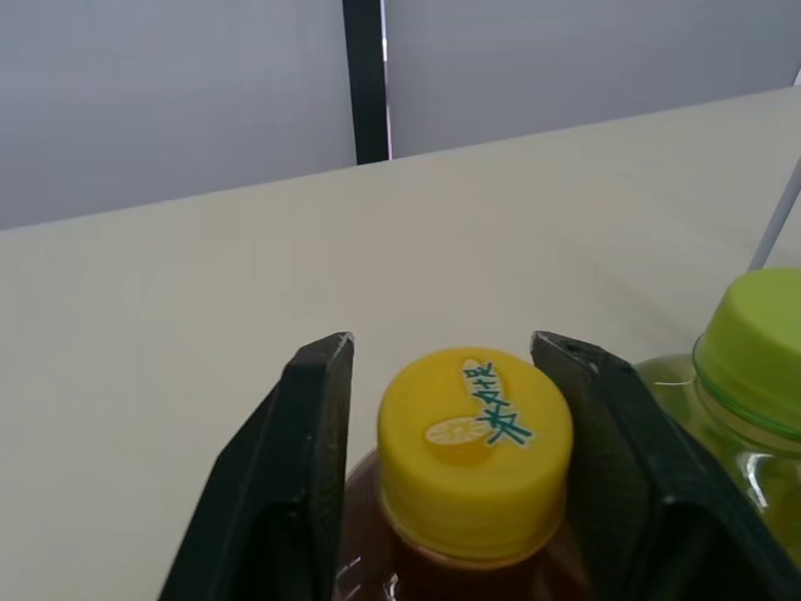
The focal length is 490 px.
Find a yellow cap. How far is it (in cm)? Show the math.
Pixel: (477, 426)
Edges: (474, 348), (474, 560)
Span in pixels = 560 − 348 = 212 px
True span ≈ 3.4 cm
Depth = focal length × true span ÷ span in pixels = 490 × 3.4 ÷ 212 = 7.9 cm
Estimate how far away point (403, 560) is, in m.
0.07
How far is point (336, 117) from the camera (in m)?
0.64
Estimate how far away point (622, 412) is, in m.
0.07
